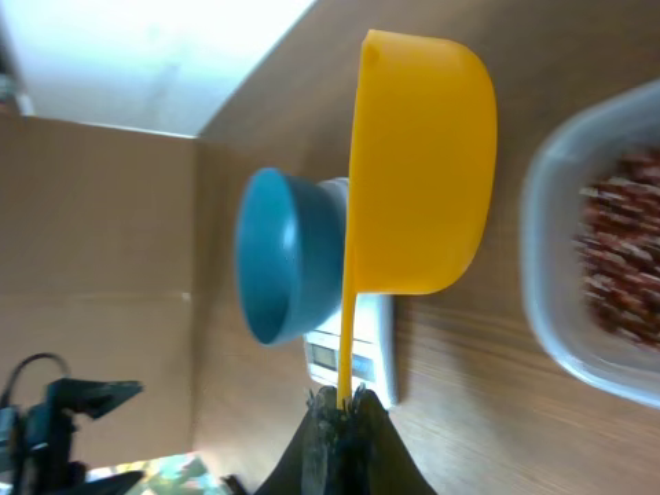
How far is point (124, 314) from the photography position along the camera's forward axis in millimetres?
1126

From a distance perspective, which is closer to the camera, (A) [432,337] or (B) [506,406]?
(B) [506,406]

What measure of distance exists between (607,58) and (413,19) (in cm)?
20.7

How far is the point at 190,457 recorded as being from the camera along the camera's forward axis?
115.3cm

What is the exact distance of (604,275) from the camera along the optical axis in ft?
0.650

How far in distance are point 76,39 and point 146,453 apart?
3.037ft

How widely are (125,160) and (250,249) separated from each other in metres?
0.797

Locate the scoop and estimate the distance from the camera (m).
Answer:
(420, 165), 0.100 m

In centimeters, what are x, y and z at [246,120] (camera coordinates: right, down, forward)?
(-15.2, -23.4, 83.1)

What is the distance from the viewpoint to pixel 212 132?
41.73 inches

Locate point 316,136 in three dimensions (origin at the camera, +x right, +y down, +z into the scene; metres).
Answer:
(-0.016, -0.142, 0.573)

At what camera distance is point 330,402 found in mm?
83

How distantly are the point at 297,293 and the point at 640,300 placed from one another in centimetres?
23.8

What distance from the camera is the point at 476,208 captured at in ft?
0.341

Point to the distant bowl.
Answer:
(286, 256)

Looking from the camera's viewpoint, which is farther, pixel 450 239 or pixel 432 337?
pixel 432 337

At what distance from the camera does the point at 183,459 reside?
45.47 inches

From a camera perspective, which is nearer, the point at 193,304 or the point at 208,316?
the point at 208,316

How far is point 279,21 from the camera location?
2.143ft
